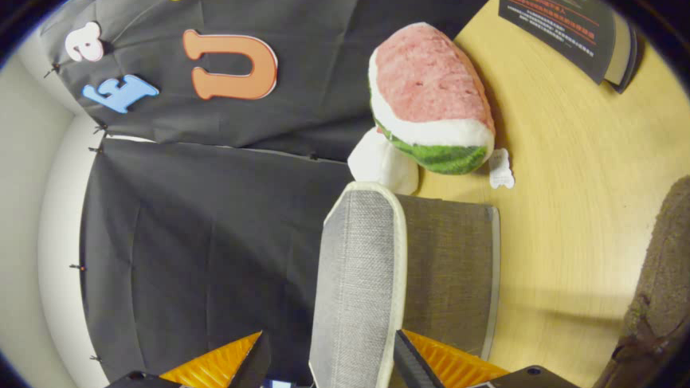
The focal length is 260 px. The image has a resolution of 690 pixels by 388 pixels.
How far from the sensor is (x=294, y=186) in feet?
3.45

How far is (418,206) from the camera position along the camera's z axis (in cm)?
21.5

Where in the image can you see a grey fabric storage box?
(451,270)

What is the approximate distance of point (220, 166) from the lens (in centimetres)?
102.4

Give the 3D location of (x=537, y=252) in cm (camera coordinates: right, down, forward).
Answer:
(19.8, 6.1, 20.1)

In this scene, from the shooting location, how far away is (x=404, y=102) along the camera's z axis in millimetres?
285

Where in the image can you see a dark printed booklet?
(558, 7)

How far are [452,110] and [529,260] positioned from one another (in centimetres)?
19.8

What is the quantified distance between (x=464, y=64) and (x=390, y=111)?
0.12 meters

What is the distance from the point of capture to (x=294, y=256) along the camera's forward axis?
3.346 ft

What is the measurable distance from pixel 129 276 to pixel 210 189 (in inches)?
27.52

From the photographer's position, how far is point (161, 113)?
2.745 feet

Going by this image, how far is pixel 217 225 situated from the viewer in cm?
99.1

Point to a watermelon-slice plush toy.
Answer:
(431, 99)

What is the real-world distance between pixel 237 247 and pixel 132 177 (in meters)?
0.72

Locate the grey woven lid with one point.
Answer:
(354,302)

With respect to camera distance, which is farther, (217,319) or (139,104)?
(217,319)

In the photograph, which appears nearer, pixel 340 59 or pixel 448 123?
pixel 448 123

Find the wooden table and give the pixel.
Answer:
[578,191]

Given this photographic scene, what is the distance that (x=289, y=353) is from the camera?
3.098ft

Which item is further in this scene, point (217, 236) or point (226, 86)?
point (217, 236)

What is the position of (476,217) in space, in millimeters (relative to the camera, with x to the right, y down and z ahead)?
(137, 25, 241)
